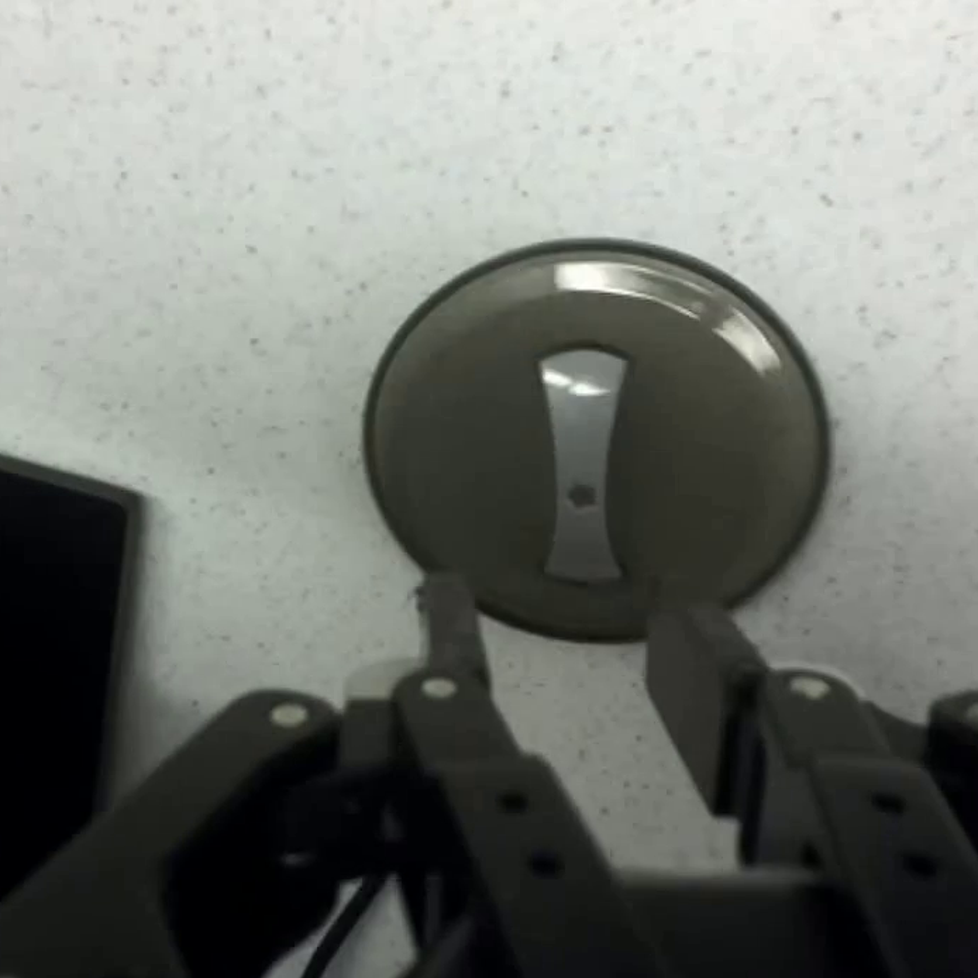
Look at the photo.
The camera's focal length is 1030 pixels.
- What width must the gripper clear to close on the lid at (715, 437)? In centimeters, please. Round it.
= 12
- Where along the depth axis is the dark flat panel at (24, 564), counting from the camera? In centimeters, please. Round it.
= 30
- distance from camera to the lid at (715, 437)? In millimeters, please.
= 260
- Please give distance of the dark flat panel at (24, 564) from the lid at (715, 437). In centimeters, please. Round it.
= 19
